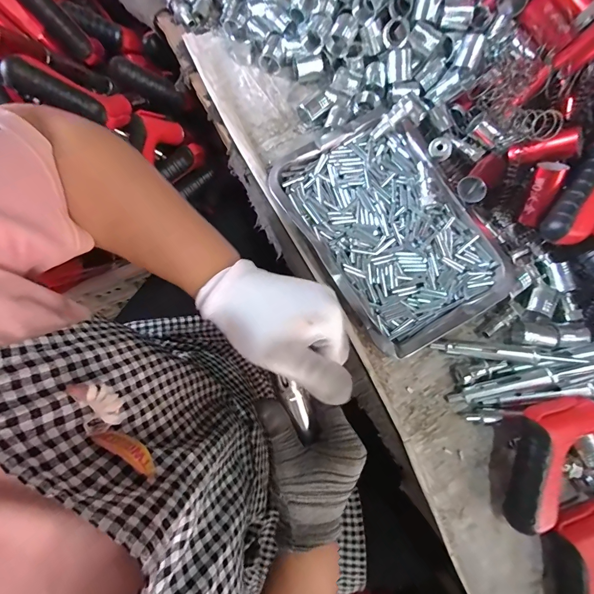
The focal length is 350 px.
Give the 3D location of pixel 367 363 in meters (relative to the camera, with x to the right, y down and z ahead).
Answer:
(0.075, 0.070, 0.366)

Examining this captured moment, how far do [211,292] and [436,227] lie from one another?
268 millimetres

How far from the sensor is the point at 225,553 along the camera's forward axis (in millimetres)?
244

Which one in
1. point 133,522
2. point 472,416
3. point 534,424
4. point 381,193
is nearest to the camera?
point 133,522

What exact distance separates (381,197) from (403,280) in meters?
0.098

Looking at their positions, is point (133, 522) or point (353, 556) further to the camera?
point (353, 556)

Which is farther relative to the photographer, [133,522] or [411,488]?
[411,488]

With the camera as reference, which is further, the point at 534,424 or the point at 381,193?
the point at 381,193

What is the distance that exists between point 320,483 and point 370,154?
34.5 cm

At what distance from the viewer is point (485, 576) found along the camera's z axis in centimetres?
33.6

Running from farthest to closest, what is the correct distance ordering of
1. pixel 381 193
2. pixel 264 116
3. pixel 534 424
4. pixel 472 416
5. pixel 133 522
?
pixel 264 116 > pixel 381 193 > pixel 472 416 > pixel 534 424 > pixel 133 522

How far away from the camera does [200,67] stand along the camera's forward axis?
0.441 m

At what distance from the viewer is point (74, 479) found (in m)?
0.174

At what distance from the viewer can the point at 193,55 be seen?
0.442 m

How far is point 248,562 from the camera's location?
427mm

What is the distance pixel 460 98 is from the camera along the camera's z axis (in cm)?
41.9

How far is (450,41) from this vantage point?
408 mm

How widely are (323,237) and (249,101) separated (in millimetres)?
213

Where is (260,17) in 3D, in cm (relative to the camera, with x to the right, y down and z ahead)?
(-4.7, -35.9, 44.5)

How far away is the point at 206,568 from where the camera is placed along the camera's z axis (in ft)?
0.746

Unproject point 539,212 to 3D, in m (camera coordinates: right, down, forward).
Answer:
(0.262, -0.091, 0.374)

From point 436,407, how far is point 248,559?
0.991 feet

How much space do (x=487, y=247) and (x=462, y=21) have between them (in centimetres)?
26.2
